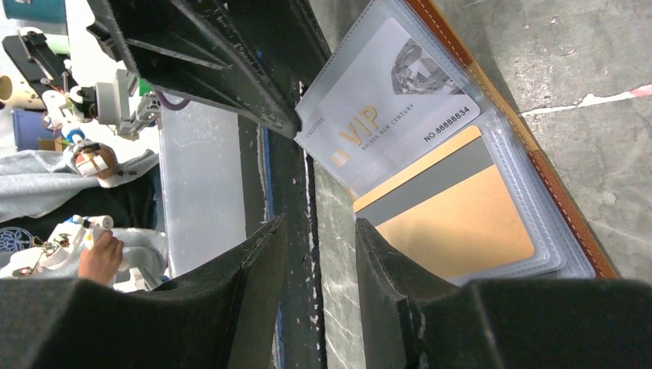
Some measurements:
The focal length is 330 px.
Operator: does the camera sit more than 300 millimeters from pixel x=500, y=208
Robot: nope
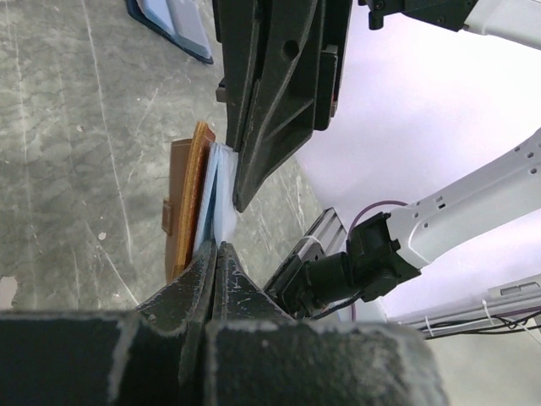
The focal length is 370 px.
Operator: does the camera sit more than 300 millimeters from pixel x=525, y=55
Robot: yep
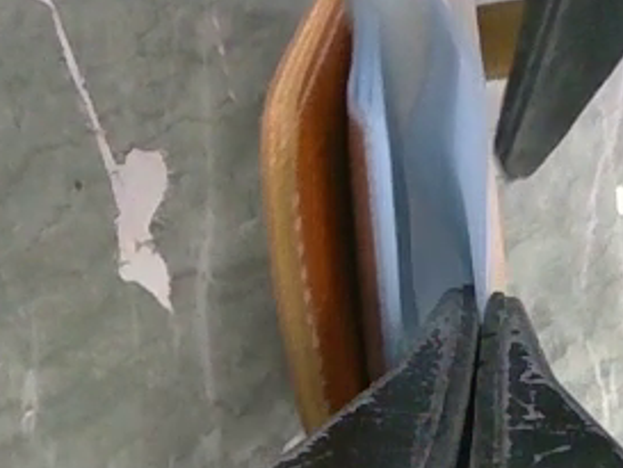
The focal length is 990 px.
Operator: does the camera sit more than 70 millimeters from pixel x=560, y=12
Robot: yep
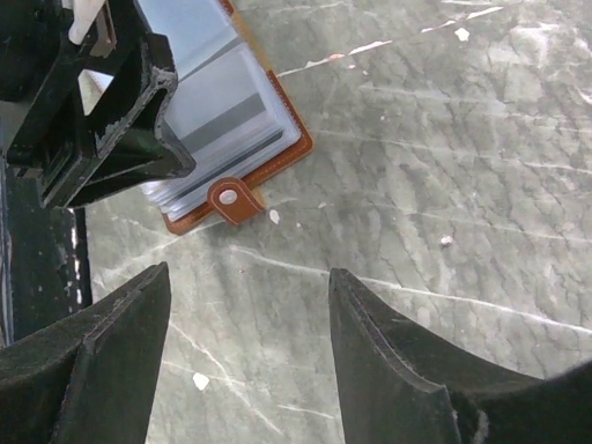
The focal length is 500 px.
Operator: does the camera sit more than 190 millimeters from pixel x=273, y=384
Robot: yep
